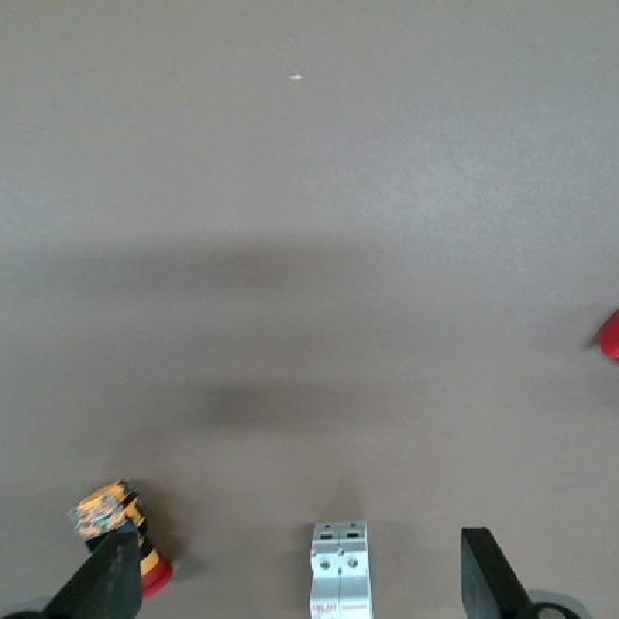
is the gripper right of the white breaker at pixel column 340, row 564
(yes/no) No
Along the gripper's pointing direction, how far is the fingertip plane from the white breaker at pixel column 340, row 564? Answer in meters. Something like 0.165 meters.
